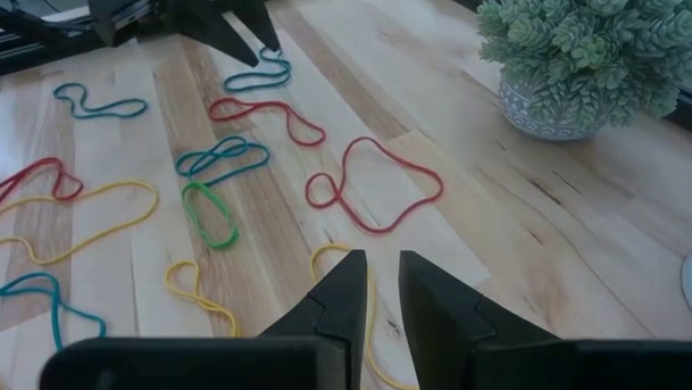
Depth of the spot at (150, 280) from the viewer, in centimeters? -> Roughly 25.9 centimeters from the viewpoint.
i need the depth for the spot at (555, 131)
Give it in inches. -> Approximately 11.3 inches.
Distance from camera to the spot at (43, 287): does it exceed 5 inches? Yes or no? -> yes
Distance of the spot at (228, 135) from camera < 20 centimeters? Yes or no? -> no
